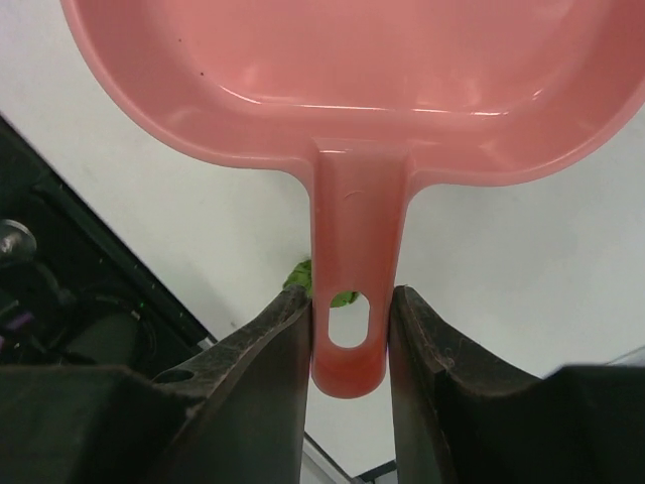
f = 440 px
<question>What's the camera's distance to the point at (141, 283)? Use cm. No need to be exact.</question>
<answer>31 cm</answer>
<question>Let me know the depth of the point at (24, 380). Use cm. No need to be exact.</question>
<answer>3 cm</answer>
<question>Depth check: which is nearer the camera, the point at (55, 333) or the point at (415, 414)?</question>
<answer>the point at (415, 414)</answer>
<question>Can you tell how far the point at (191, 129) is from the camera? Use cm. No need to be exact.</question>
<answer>12 cm</answer>
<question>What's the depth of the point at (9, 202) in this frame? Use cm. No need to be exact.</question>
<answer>28 cm</answer>
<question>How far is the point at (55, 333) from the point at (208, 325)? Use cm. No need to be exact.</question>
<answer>9 cm</answer>
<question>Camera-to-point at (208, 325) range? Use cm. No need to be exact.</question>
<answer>32 cm</answer>
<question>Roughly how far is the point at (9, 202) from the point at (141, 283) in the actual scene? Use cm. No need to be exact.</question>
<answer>9 cm</answer>
